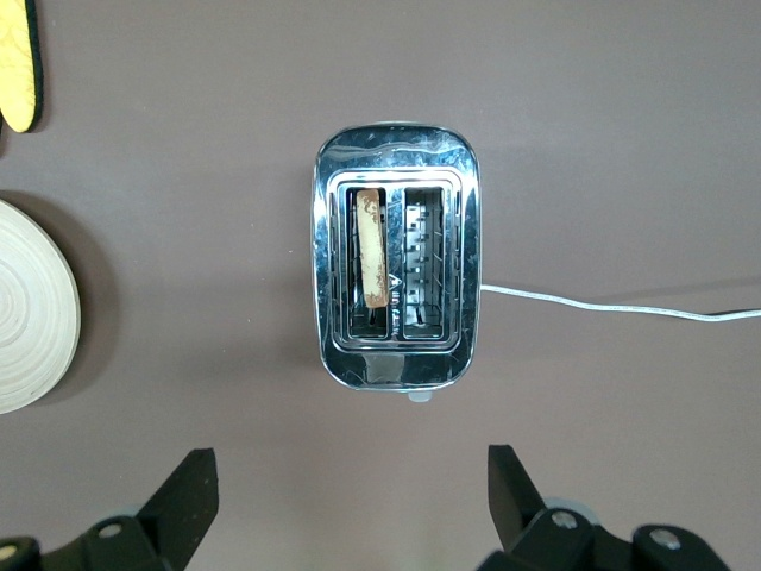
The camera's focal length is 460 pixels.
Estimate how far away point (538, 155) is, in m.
0.573
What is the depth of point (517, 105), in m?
0.564
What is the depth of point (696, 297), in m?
0.594
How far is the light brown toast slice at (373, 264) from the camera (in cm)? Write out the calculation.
Physical size ≈ 10.7 cm
Edge pixels: (366, 190), (377, 307)
Size in pixels = √((377 - 366)² + (307 - 190)²) = 118 px
Depth = focal length × physical size / size in pixels = 460 × 10.7 / 118 = 41.7 cm
